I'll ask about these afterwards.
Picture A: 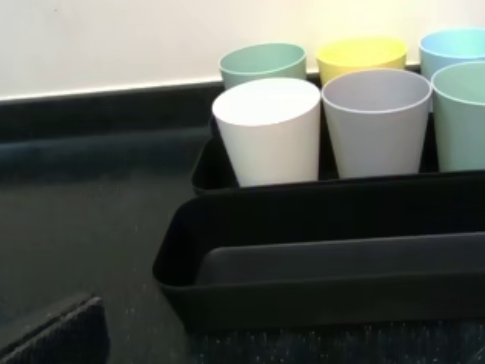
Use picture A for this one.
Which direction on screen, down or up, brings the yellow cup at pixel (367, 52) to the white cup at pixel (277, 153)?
Down

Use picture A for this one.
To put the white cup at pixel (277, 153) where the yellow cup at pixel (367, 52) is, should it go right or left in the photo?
Right

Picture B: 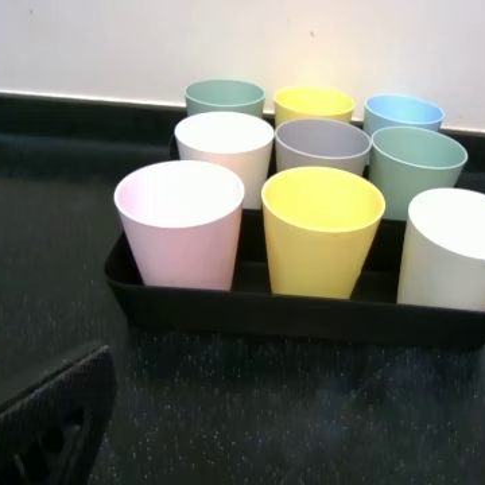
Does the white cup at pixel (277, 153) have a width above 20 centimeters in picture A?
No

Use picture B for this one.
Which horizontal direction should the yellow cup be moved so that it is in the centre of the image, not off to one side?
Left

